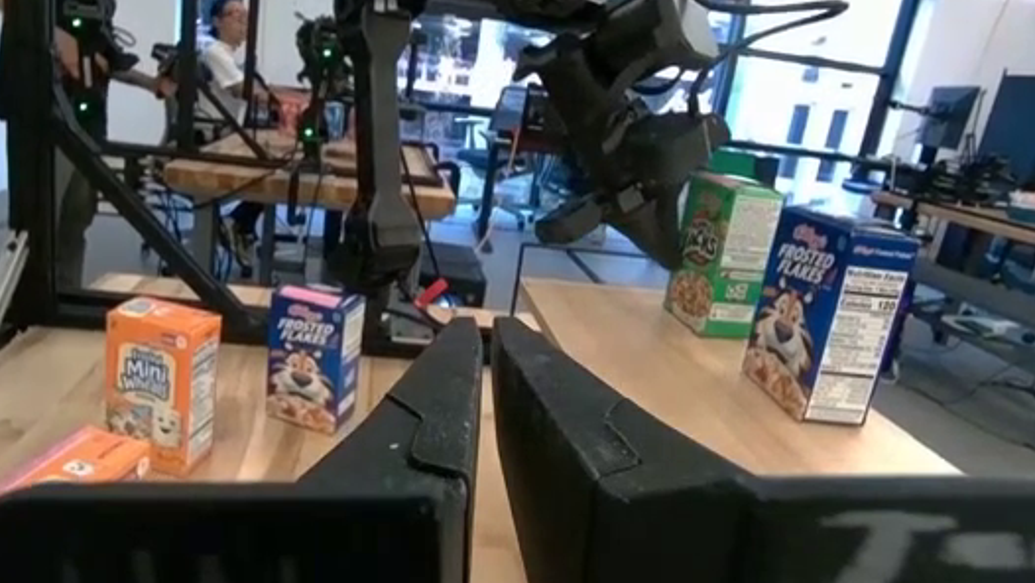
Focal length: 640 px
For a robot that picked up the orange box @ [162, 333], which way would it carry it to reach the blue cereal box @ [841, 259], left or right in the frame?
right

To get to the green cereal box @ [730, 203] in this view, which way must the orange box @ [162, 333] slide, left or right?
right

Direction in the image for moving the green cereal box @ [730, 203] to the orange box @ [162, 333]? Answer up or down.
down

